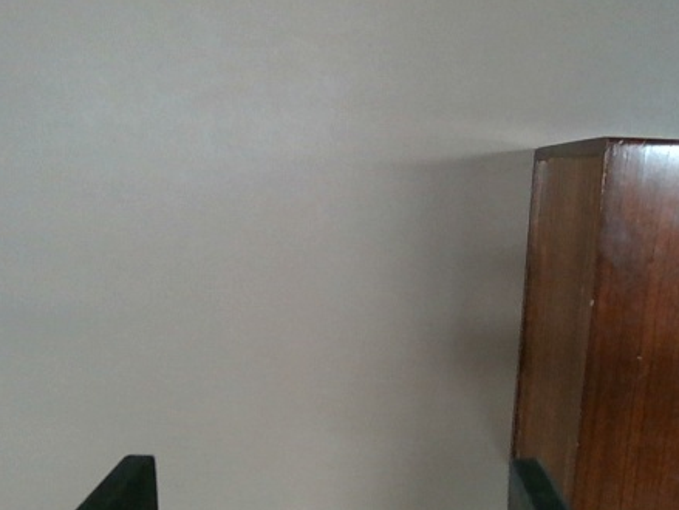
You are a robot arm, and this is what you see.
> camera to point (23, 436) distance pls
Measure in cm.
69.7 centimetres
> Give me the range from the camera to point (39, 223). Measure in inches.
26.0 inches
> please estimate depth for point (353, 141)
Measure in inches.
24.3 inches
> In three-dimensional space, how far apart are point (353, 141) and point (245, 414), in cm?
32.2 centimetres
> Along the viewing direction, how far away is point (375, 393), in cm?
65.1 centimetres
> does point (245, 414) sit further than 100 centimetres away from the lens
nope
